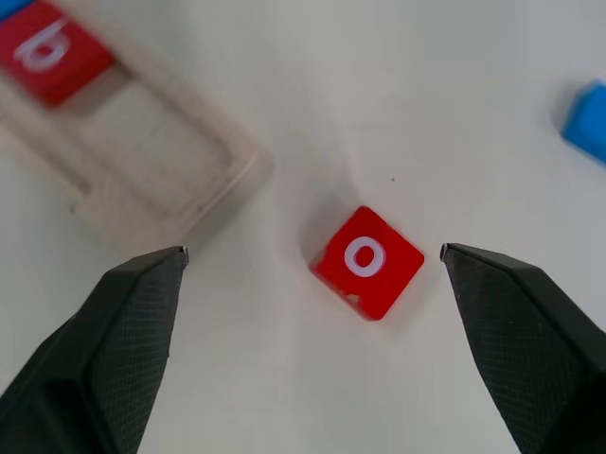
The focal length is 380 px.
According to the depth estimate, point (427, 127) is 0.164 meters from the camera.
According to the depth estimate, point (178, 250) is 0.100 meters from the camera.
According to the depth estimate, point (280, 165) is 0.150 meters from the camera.
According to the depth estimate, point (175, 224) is 0.137 meters from the camera.
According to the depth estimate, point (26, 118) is 0.140 meters from the camera.
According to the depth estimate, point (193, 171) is 0.144 meters from the camera.
